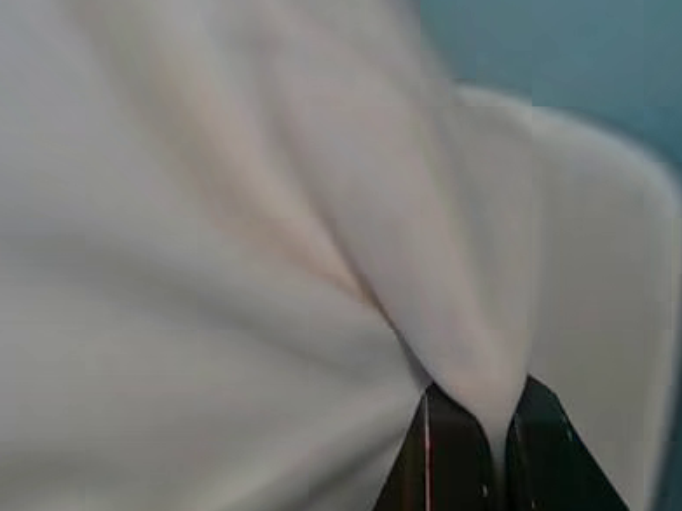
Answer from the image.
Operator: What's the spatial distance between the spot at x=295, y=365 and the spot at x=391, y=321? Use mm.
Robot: 15 millimetres.
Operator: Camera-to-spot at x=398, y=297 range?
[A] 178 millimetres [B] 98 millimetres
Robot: B
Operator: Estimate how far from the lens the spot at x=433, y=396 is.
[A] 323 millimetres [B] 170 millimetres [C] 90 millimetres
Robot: C
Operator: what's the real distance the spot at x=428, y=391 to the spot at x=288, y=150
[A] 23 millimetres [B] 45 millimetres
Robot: B
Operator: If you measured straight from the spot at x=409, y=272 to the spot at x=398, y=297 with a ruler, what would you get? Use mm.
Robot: 4 millimetres.
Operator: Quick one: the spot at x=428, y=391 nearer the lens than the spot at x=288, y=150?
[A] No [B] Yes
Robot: B
